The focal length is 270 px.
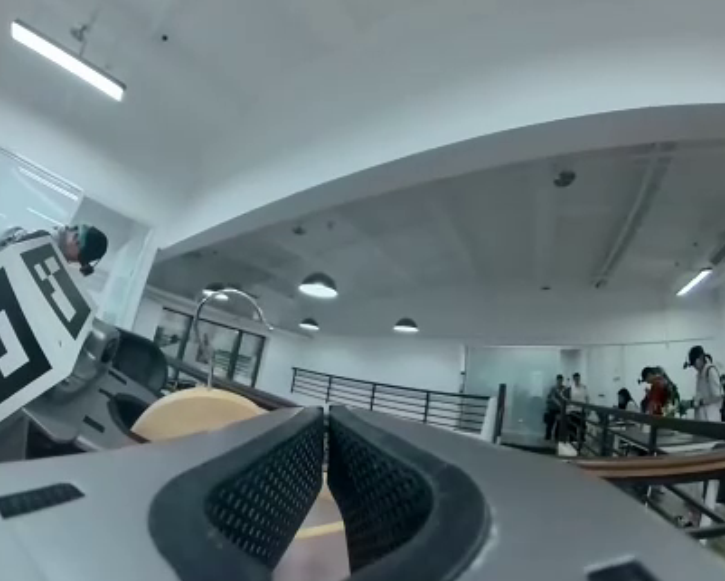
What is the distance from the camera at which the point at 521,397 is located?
5.899m

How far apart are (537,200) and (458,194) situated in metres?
1.021

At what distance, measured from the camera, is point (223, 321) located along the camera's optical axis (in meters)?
5.850

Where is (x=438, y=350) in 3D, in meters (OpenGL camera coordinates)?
(1.751, -1.370, -6.230)

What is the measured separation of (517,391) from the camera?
5969 millimetres

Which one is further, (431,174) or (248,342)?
(248,342)

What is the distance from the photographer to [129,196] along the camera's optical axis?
2.511 metres

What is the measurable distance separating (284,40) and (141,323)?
615.0cm

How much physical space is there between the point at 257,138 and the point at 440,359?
5.700 metres

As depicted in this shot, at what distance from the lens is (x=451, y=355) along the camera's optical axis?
614.3cm

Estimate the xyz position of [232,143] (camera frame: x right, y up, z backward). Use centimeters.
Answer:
(-145.7, 168.1, -264.4)

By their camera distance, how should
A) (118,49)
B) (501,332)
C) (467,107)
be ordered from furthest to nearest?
1. (501,332)
2. (118,49)
3. (467,107)

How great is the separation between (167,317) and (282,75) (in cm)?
595.4

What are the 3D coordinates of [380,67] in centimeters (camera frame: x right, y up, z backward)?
(17.9, 161.4, -165.6)

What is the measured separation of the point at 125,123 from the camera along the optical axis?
2.375m

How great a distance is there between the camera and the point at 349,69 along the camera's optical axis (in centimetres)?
186.4

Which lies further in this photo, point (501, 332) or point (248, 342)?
point (248, 342)

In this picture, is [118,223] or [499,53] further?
[118,223]

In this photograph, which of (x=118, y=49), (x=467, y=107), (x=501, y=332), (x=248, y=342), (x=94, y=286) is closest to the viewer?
(x=467, y=107)

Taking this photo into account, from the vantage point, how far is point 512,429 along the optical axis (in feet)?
18.913

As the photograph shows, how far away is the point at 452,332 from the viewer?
19.728 feet

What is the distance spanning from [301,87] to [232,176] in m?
1.114

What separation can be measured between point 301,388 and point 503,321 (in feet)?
17.551
